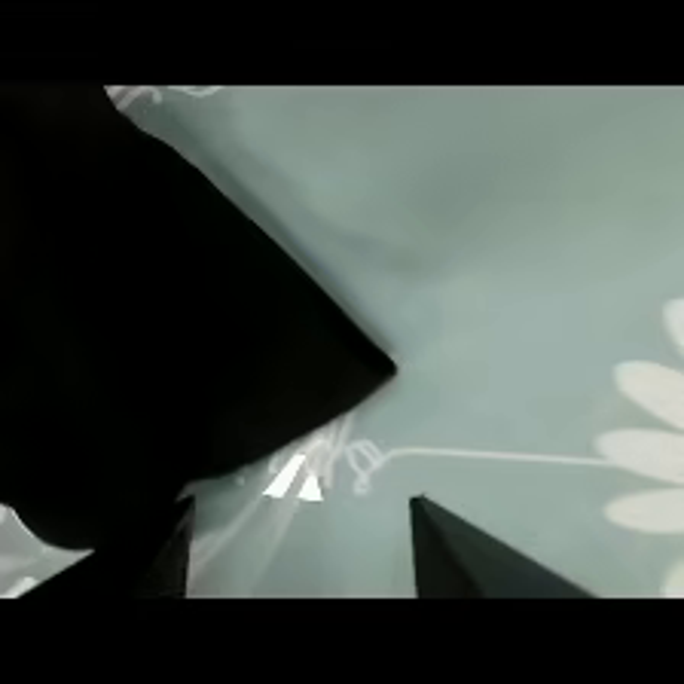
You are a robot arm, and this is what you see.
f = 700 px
the surface at 667,236 distance from the surface at 676,487: 74 mm
the surface at 233,148 distance to camera: 216 mm
distance from camera to the surface at 514,322: 203 mm
the surface at 584,398 distance from the surface at 471,380: 33 mm
